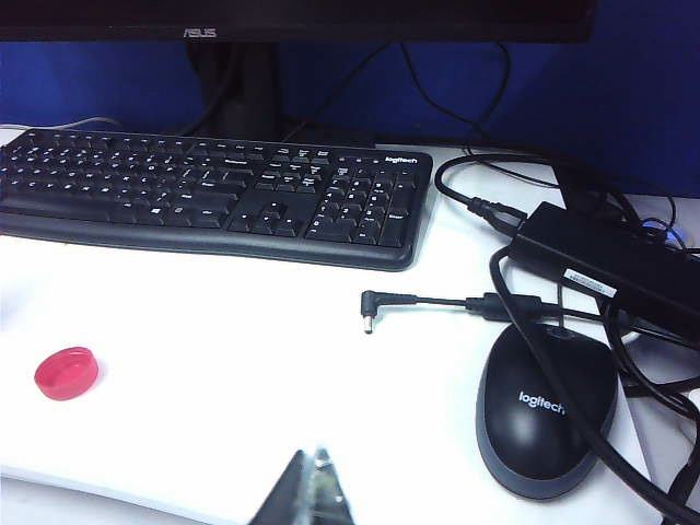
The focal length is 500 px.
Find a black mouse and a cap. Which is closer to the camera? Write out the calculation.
Black mouse: at (547, 410), depth ~ 22.7 cm
Cap: at (66, 373), depth ~ 29.2 cm
Comparison: 22.7 < 29.2
Answer: black mouse
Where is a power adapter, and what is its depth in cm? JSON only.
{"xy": [613, 268], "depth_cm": 34.5}
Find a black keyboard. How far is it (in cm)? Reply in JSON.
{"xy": [209, 191], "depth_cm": 43.5}
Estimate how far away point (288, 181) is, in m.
0.447
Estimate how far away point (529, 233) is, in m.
0.365
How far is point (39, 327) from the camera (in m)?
0.337
